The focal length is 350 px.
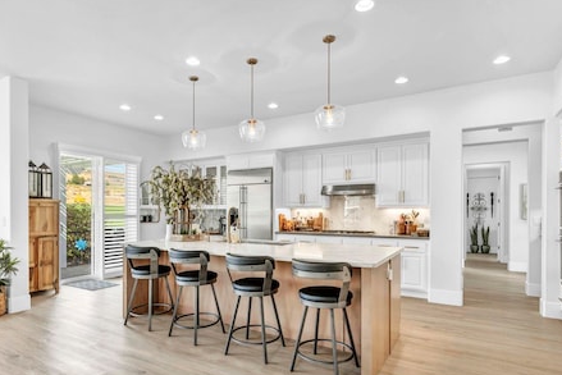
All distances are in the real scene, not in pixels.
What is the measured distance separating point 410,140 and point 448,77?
1.15 metres

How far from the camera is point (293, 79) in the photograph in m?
4.65

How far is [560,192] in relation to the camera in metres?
4.25

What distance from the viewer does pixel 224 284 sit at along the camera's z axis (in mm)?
3737

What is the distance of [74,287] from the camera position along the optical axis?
545 cm

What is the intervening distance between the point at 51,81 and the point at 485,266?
893 cm

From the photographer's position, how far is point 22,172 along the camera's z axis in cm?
436

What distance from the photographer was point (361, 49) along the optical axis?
12.6 feet

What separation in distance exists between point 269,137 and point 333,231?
2.03m

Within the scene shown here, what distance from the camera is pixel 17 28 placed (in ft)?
10.6

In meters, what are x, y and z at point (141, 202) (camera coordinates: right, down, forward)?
(-2.89, 0.33, 7.12)

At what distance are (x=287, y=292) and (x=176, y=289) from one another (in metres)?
1.57

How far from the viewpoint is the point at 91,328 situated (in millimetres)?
3579

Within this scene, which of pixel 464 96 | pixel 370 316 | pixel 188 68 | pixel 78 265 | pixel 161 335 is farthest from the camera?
pixel 78 265

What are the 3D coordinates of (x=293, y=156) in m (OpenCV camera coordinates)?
(0.21, -0.54, 6.59)

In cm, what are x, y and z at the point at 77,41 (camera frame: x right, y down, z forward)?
(-203, -144, 350)

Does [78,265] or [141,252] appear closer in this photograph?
[141,252]

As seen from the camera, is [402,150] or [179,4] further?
[402,150]

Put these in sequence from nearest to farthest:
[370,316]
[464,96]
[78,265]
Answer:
1. [370,316]
2. [464,96]
3. [78,265]

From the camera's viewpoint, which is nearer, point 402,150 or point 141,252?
point 141,252

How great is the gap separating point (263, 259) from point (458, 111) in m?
3.68

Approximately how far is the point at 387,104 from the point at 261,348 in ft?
13.2

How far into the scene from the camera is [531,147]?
232 inches
